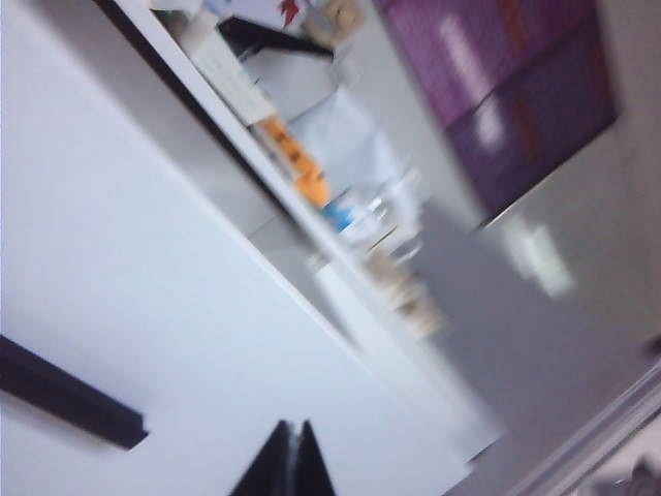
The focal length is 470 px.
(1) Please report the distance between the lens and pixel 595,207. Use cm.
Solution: Relative to the camera, pixel 595,207 sits at a depth of 161.5 cm.
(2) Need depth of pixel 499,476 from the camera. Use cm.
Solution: The distance between the lens and pixel 499,476 is 90.6 cm.
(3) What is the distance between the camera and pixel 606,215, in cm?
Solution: The camera sees pixel 606,215 at a depth of 164.9 cm.
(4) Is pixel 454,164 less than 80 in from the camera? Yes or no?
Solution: Yes.
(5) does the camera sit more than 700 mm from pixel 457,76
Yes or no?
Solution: Yes.
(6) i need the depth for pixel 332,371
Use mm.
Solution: Relative to the camera, pixel 332,371 sits at a depth of 242 mm.
